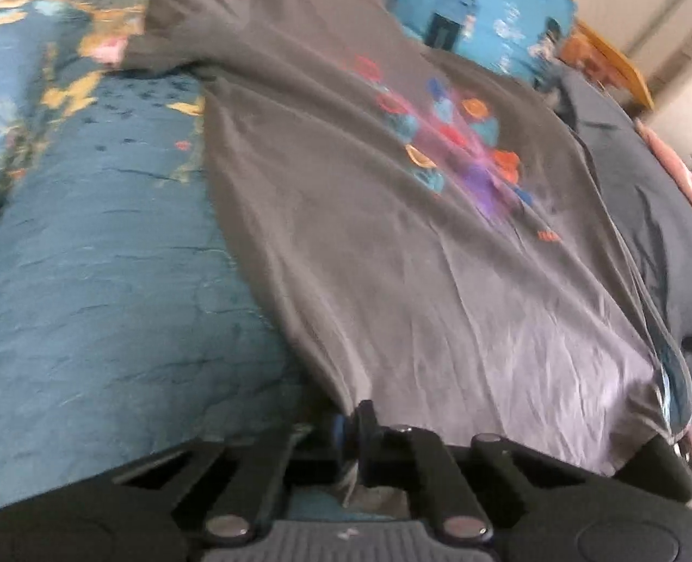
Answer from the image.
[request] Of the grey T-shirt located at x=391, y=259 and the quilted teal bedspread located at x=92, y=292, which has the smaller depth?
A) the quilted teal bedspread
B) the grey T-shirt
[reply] A) the quilted teal bedspread
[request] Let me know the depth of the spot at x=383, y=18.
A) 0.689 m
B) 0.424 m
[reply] B) 0.424 m
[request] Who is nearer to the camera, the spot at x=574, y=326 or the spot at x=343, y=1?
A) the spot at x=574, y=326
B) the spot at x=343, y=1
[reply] A) the spot at x=574, y=326
